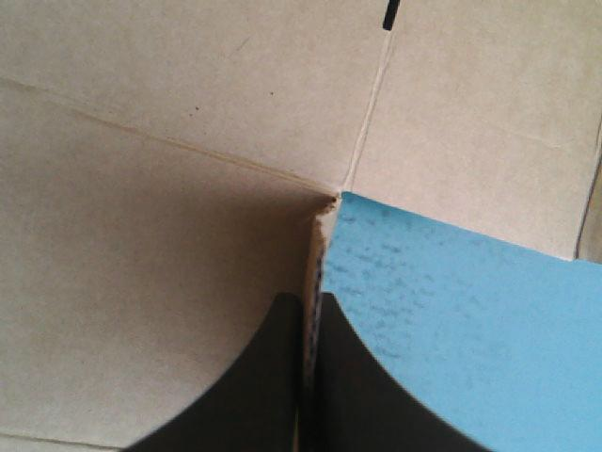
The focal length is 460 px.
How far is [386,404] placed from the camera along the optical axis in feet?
0.24

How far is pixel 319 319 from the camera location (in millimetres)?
102

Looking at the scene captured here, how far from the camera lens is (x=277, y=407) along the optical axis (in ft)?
0.23

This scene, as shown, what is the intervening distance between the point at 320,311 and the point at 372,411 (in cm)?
3.7

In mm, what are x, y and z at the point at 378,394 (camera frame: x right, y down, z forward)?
(13, 30, 75)

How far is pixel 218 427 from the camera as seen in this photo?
2.51 inches

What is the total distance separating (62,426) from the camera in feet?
0.55

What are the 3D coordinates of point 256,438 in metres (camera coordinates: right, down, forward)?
(-0.006, 0.031, 0.061)

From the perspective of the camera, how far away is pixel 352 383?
78 mm

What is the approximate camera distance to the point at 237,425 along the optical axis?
0.07 m

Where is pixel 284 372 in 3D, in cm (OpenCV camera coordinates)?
(-0.3, 3.0, 8.3)

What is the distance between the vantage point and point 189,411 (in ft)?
0.23

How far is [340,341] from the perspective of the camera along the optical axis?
0.09 meters

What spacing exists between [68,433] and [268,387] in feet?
0.43
